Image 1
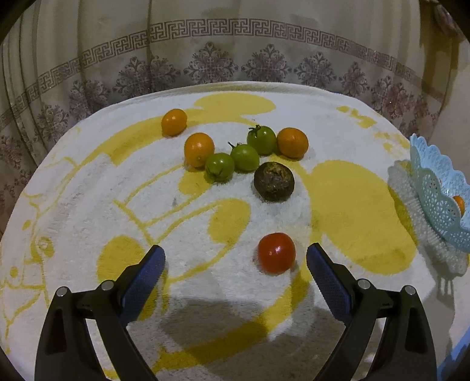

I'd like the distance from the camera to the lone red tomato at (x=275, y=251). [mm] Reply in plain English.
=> About 116 mm from the camera.
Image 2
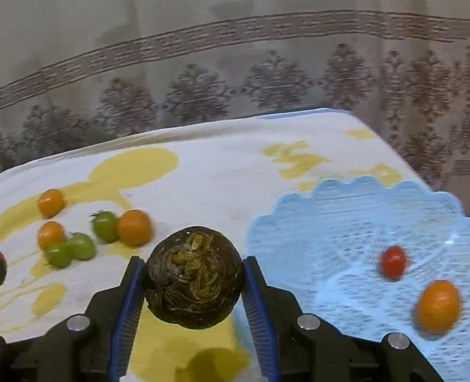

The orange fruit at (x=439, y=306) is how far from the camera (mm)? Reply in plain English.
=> The camera is 163 mm from the orange fruit at (x=439, y=306).
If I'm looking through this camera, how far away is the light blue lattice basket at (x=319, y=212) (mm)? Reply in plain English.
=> Somewhere near 251 mm.
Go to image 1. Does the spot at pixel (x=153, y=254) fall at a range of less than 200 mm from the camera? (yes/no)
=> Yes.
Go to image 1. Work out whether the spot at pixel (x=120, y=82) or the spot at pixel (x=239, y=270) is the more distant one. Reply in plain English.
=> The spot at pixel (x=120, y=82) lies farther out.
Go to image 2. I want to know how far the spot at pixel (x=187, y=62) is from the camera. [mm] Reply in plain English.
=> The depth is 528 mm.
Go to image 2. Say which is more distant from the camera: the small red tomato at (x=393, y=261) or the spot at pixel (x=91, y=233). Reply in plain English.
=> The farther one is the spot at pixel (x=91, y=233).
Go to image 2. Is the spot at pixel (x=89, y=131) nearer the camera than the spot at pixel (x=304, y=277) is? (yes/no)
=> No.
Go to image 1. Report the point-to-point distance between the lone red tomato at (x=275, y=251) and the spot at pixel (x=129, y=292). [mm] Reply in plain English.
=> About 91 mm.
